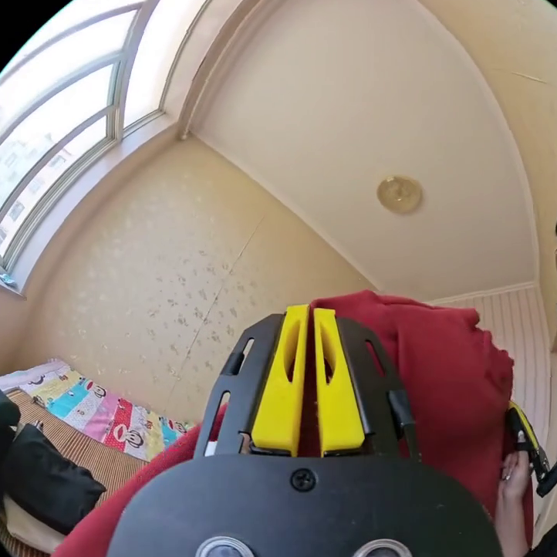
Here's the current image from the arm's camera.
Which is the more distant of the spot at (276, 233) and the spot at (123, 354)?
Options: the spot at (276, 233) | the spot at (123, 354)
the spot at (276, 233)
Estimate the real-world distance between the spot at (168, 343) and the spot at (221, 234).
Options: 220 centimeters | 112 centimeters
112 centimeters
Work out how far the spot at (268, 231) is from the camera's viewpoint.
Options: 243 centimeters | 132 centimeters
243 centimeters
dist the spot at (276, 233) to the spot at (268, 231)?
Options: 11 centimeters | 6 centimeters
11 centimeters
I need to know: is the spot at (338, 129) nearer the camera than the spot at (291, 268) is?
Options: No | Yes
Yes
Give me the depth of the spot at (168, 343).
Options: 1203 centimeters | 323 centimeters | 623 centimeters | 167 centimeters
167 centimeters
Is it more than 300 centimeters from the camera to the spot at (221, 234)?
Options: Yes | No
No
